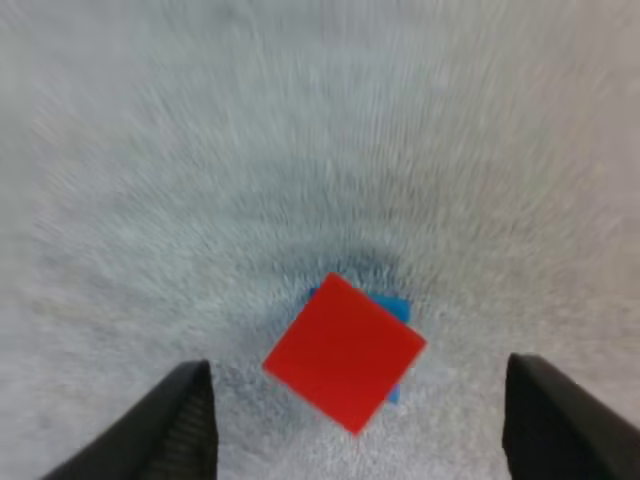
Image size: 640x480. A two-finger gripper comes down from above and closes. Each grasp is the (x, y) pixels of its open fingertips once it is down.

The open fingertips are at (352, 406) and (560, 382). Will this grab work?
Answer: No

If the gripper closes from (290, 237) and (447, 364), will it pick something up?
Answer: Yes

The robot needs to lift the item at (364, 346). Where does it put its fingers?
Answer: [[275, 287], [407, 386]]

